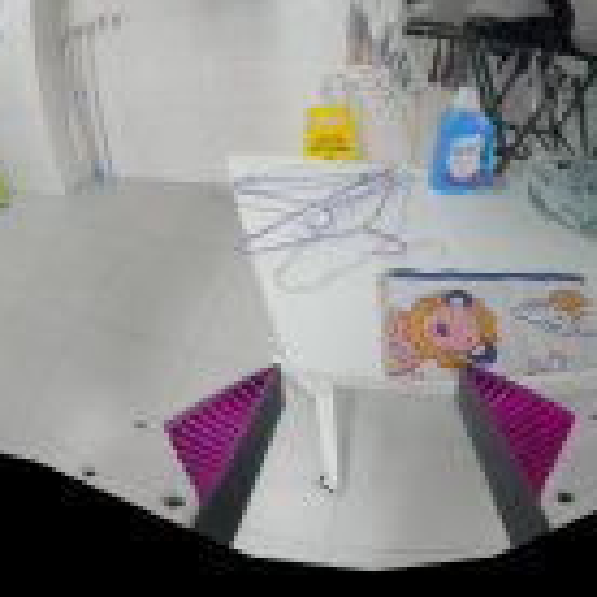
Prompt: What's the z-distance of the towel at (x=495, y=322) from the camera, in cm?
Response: That's 46.7 cm.

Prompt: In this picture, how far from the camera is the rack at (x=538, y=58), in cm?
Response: Maybe 92.1 cm.

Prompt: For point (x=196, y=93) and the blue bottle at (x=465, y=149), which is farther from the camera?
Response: Point (x=196, y=93) sits farther back.

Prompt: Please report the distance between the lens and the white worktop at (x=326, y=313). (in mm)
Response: About 515 mm from the camera.

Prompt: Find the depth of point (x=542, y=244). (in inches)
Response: Its depth is about 23.2 in.

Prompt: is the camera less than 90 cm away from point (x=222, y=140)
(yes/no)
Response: No.

